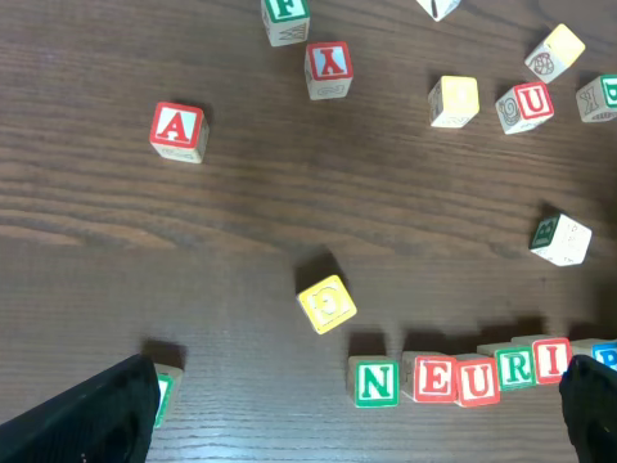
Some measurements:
Suppose a caption reads 'the yellow-sided cube at (325, 301) appears on the right side of the yellow block at (563, 43)'. Is the caption in error?
Answer: Yes.
If a visual-servo error is the yellow-sided cube at (325, 301)'s pixel position minus the yellow block at (563, 43)'s, does the x part of that error point left or right?
Answer: Left.
Treated as a south-up map, would the yellow-sided cube at (325, 301) lie to the north of the yellow block at (563, 43)?
Answer: Yes.
